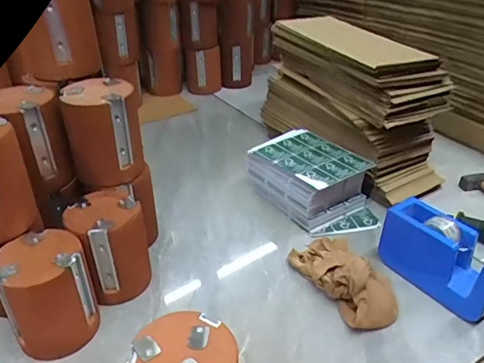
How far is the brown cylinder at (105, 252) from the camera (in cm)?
48.6
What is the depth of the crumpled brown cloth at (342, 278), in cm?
49.5
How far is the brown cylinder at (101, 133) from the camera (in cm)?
50.0
